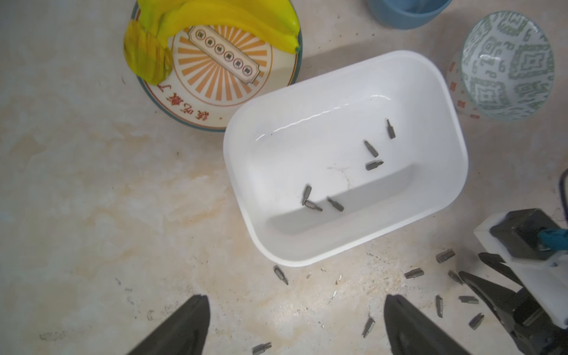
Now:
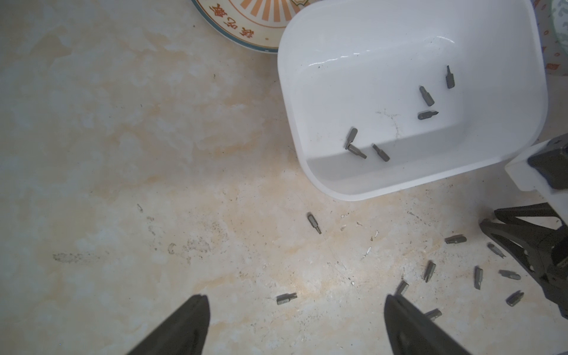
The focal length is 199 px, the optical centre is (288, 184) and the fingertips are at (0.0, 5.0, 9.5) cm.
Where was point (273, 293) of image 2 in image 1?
[249, 345]
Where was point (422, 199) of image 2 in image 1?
[379, 240]
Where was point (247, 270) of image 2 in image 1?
[222, 326]
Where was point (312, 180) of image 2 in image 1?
[263, 251]
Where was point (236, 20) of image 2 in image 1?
[192, 105]
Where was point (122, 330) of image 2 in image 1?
out of view
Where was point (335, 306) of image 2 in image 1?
[309, 349]
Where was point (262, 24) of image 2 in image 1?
[216, 105]
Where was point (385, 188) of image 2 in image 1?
[342, 245]
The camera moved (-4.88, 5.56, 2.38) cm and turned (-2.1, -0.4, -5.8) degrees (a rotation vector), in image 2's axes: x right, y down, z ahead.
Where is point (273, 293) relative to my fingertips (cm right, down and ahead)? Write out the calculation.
Same point in image 1: (249, 345)
Lens distortion: small
Without the rotation = (249, 345) rotated by (2.1, 0.4, 5.8) degrees = (236, 329)
Shift in x = 236 − 273 = -37 px
Pixels from centre = 236 − 288 = -52 px
Depth = (focal length × move right − pixels from centre × move ahead) ÷ shift = (199 × (-4.88) − (-52) × 2.38) ÷ (-37) = (-971.12 − (-123.76)) ÷ (-37) = -847.36 ÷ (-37) = 22.9 cm
Right of the camera ≈ -1.8 cm
Down from the camera ≈ 11.8 cm
Offset = (right, down, depth) − fingertips = (-1.8, 11.8, 22.9) − (0.0, 5.0, 9.5) = (-1.8, 6.8, 13.4) cm
Between the fingers? no
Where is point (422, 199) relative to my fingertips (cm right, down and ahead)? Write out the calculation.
Same point in image 1: (379, 240)
Lens distortion: small
Without the rotation = (379, 240) rotated by (2.1, 0.4, 5.8) degrees = (374, 241)
Shift in x = 374 − 422 = -48 px
Pixels from centre = 374 − 288 = 86 px
Depth = (focal length × move right − pixels from centre × move ahead) ÷ shift = (199 × (-4.88) − 86 × 2.38) ÷ (-48) = (-971.12 − 204.68) ÷ (-48) = -1175.8 ÷ (-48) = 24.5 cm
Right of the camera ≈ 16.4 cm
Down from the camera ≈ 1.7 cm
Offset = (right, down, depth) − fingertips = (16.4, 1.7, 24.5) − (0.0, 5.0, 9.5) = (16.4, -3.3, 15.0) cm
Between the fingers? no
